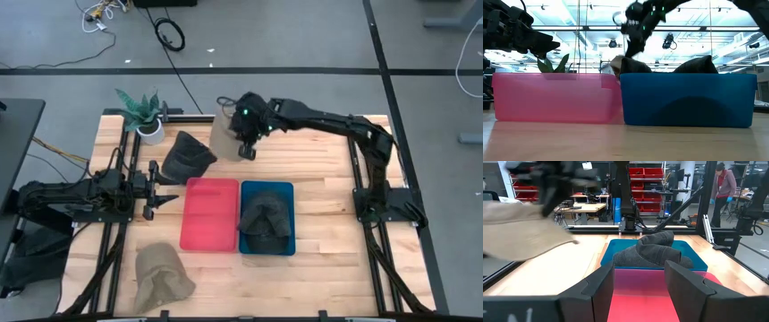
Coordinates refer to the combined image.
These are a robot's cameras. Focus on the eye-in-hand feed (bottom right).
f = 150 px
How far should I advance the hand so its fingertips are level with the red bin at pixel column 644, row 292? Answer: Approximately 0.19 meters.
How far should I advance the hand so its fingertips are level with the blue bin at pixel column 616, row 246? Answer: Approximately 0.38 meters.
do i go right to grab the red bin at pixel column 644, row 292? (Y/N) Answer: Y.
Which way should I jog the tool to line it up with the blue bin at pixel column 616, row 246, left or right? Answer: Left, that's it.
